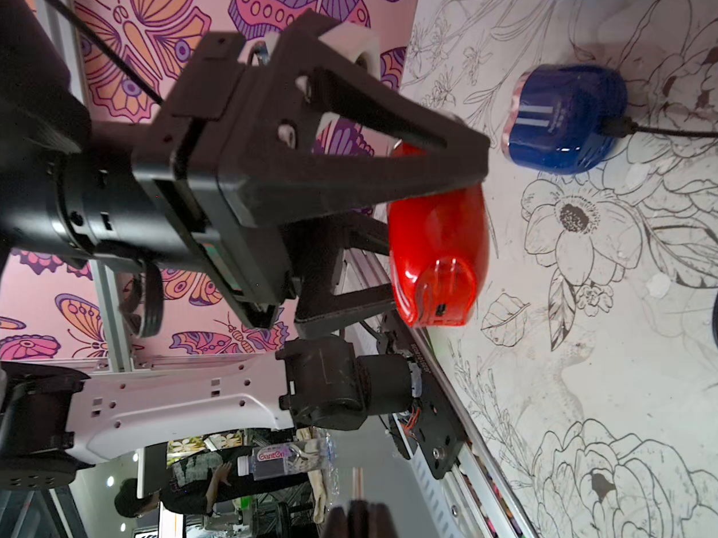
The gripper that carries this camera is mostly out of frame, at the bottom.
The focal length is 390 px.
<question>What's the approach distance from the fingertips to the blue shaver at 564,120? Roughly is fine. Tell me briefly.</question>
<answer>Approximately 0.18 meters.</answer>
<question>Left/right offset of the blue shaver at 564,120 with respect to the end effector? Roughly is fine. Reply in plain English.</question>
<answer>0.11 meters right to line up with the blue shaver at 564,120.</answer>
